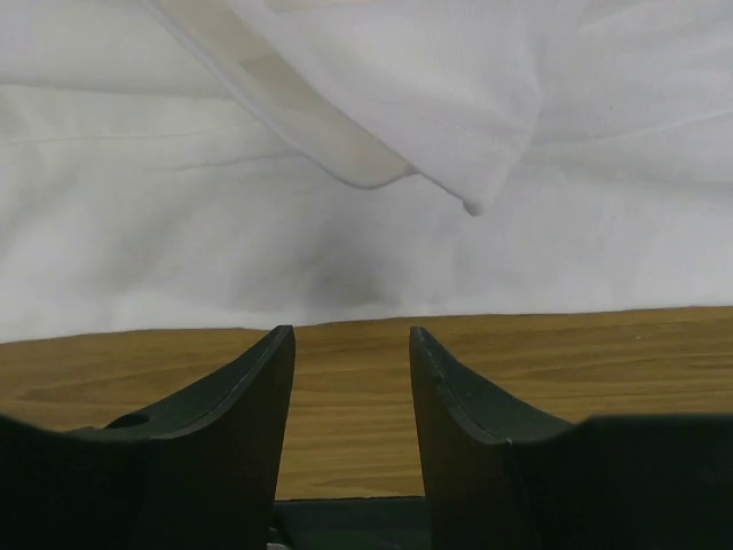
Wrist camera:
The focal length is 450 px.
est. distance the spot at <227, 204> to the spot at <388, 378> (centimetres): 10.7
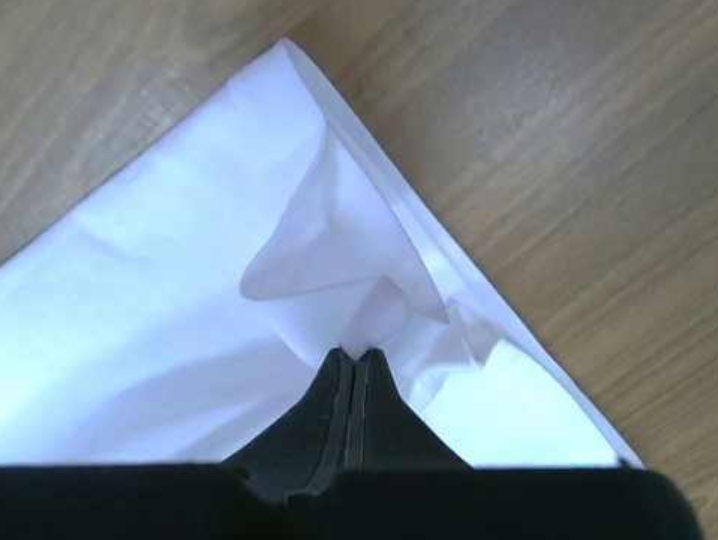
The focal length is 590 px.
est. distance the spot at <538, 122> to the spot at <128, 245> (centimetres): 14.4
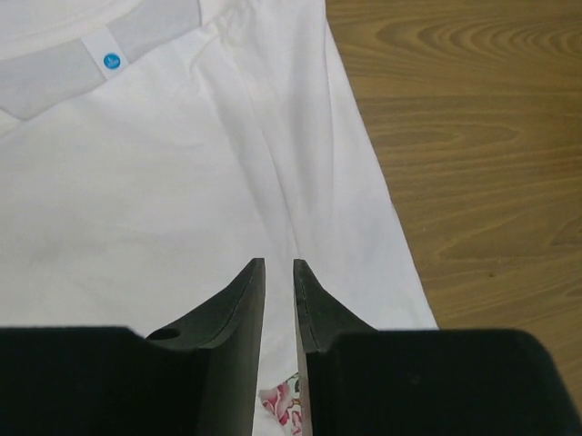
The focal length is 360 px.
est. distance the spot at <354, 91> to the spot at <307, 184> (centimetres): 7.4
